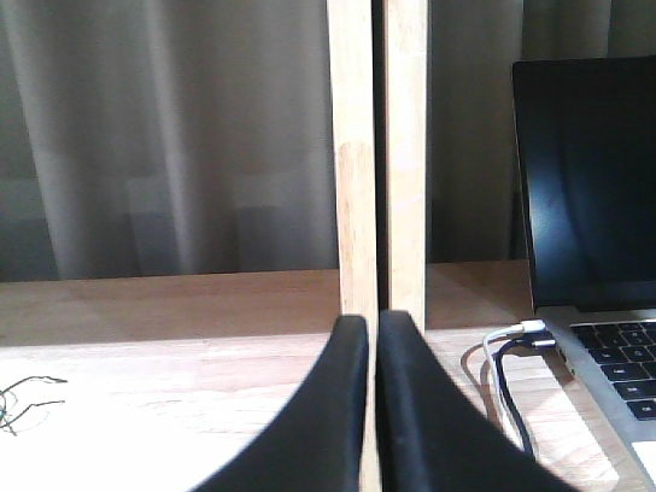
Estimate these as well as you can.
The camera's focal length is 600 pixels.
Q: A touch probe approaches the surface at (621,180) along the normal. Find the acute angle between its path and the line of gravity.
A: 64°
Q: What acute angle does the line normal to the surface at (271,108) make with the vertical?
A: 87°
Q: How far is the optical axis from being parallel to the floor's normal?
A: 68°
